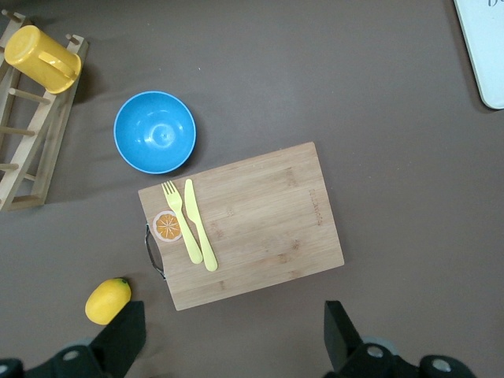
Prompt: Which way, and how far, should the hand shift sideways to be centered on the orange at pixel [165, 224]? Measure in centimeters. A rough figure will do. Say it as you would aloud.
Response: left fifteen centimetres

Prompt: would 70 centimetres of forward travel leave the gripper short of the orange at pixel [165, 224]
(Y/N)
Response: N

